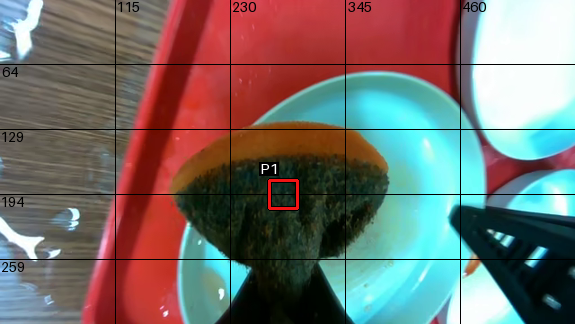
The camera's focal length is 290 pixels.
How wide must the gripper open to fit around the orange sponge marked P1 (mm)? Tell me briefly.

About 43mm, judging by the image.

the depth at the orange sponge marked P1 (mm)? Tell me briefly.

Close to 65mm.

